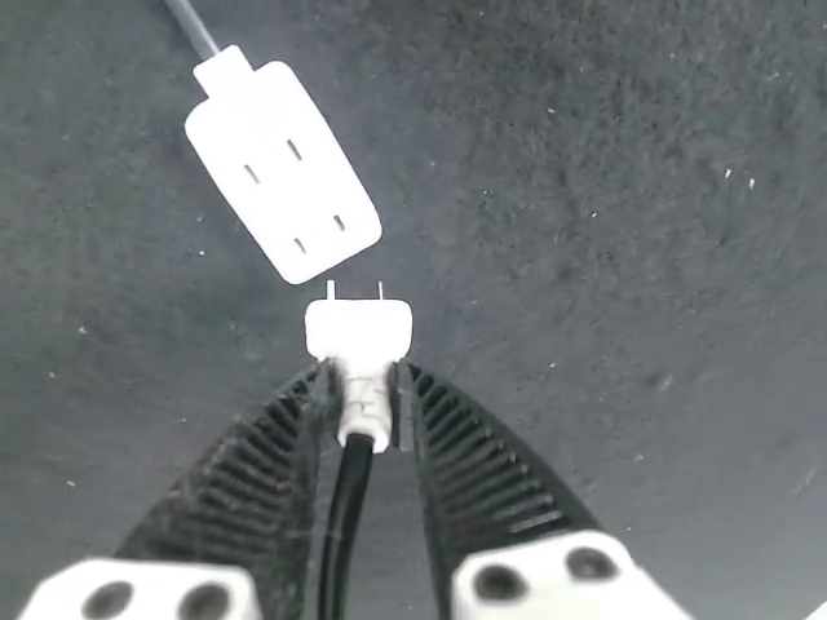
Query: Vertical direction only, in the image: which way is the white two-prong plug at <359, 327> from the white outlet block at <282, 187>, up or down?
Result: down
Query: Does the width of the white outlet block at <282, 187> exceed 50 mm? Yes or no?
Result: No
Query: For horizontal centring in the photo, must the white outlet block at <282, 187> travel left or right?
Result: right
